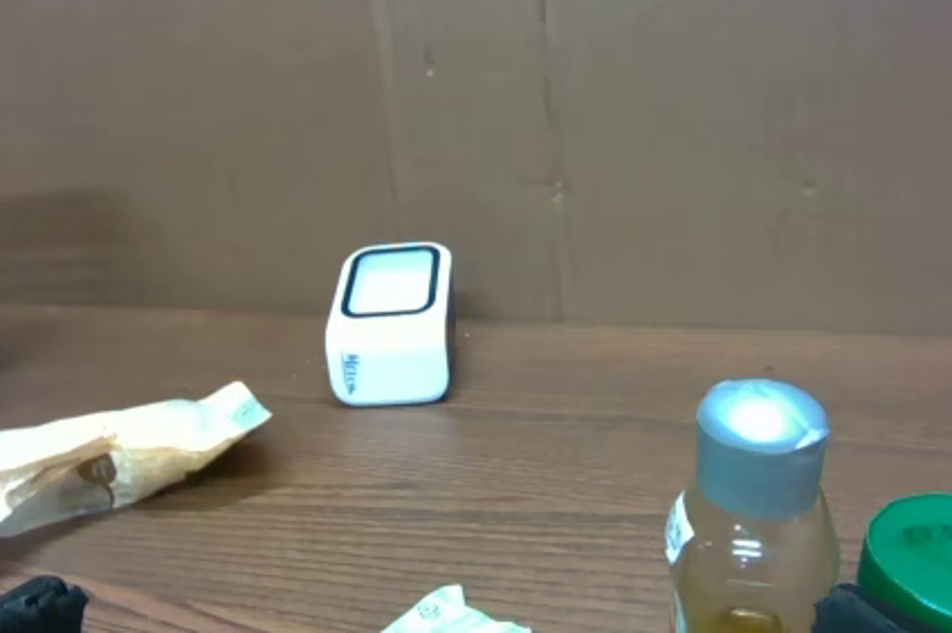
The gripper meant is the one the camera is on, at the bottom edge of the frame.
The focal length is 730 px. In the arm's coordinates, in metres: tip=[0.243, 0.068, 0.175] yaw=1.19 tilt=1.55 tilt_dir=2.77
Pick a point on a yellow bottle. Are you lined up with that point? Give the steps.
Yellow bottle: at (744, 580)
Going straight down, the gripper lands: below the picture
Error right in the picture ≈ 0.062 m
Error up in the picture ≈ 0.068 m
Picture right, in the arm's axes = (cos(yaw), sin(yaw)) = (cos(1.19), sin(1.19)) = (0.372, 0.928)
Picture up, in the arm's axes = (-sin(yaw), cos(yaw)) = (-0.928, 0.372)
Move = error right × picture right + error up × picture up = 0.062 × (0.372, 0.928) + 0.068 × (-0.928, 0.372) = (-0.040, 0.083) m
Target = tip + move = (0.243, 0.068) + (-0.040, 0.083) = (0.203, 0.151) m
Length of the move = √((-0.040)² + 0.083²) = 0.092 m
Lined up (within 0.02 m)? 0.092 ≥ 0.02, so no
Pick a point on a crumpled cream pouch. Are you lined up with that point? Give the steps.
Crumpled cream pouch: at (57, 472)
Going straight down, the gripper lands: below the picture
Error right in the picture ≈ -0.255 m
Error up in the picture ≈ 0.274 m
Picture right, in the arm's axes = (cos(yaw), sin(yaw)) = (cos(1.19), sin(1.19)) = (0.372, 0.928)
Picture up, in the arm's axes = (-sin(yaw), cos(yaw)) = (-0.928, 0.372)
Move = error right × picture right + error up × picture up = -0.255 × (0.372, 0.928) + 0.274 × (-0.928, 0.372) = (-0.349, -0.135) m
Target = tip + move = (0.243, 0.068) + (-0.349, -0.135) = (-0.106, -0.067) m
Length of the move = √((-0.349)² + (-0.135)²) = 0.374 m
Lined up (within 0.02 m)? 0.374 ≥ 0.02, so no
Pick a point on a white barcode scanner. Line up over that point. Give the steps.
White barcode scanner: at (389, 324)
Going straight down, the gripper lands: below the picture
Error right in the picture ≈ -0.073 m
Error up in the picture ≈ 0.413 m
Picture right, in the arm's axes = (cos(yaw), sin(yaw)) = (cos(1.19), sin(1.19)) = (0.372, 0.928)
Picture up, in the arm's axes = (-sin(yaw), cos(yaw)) = (-0.928, 0.372)
Move = error right × picture right + error up × picture up = -0.073 × (0.372, 0.928) + 0.413 × (-0.928, 0.372) = (-0.410, 0.086) m
Target = tip + move = (0.243, 0.068) + (-0.410, 0.086) = (-0.167, 0.154) m
Length of the move = √((-0.410)² + 0.086²) = 0.419 m
Lined up already (within 0.02 m)? 0.419 ≥ 0.02, so no
